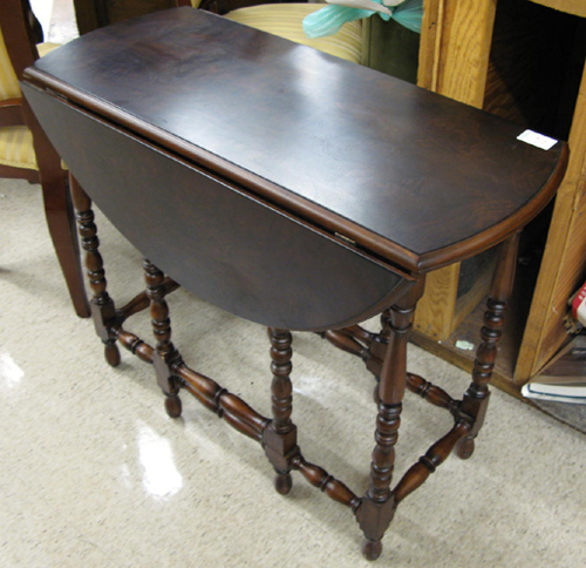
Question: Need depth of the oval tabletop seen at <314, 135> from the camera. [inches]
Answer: 68.9 inches.

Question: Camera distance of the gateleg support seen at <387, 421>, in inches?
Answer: 69.5 inches.

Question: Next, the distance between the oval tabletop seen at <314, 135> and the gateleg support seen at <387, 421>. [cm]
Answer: 48.5 centimetres.

